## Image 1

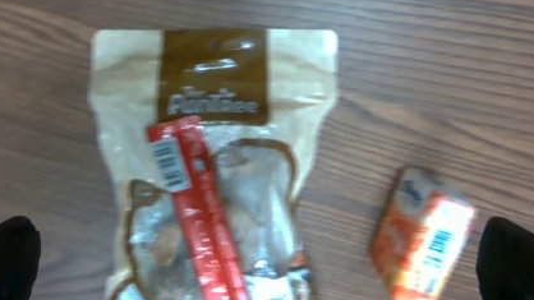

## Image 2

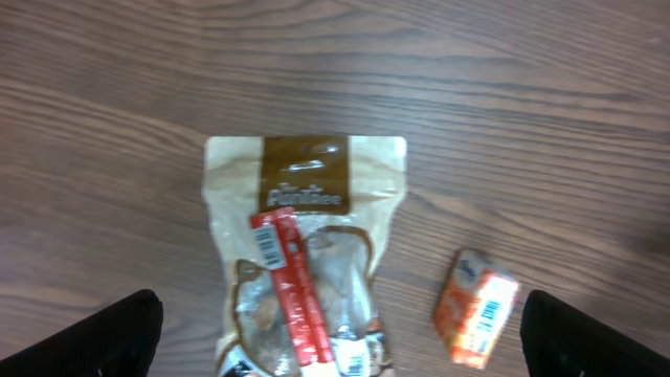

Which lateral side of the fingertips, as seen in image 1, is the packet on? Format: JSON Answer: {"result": "right"}
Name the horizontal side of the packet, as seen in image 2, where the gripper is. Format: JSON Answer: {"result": "left"}
